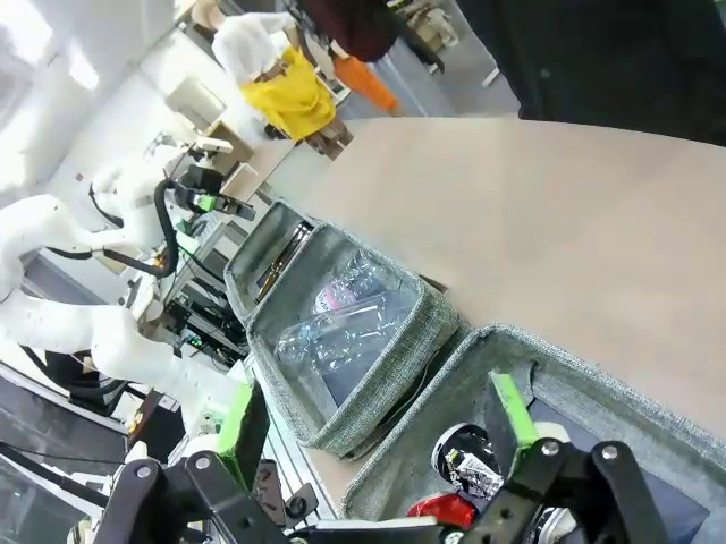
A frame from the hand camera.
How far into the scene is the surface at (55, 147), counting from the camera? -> Around 365.9 cm.
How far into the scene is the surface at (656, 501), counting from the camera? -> Around 21.8 cm.
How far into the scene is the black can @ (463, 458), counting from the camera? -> Around 31.9 cm.
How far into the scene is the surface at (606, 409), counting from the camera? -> Around 28.8 cm.
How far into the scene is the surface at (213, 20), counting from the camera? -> Around 190.8 cm.
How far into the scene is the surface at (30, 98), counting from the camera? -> Around 224.6 cm.
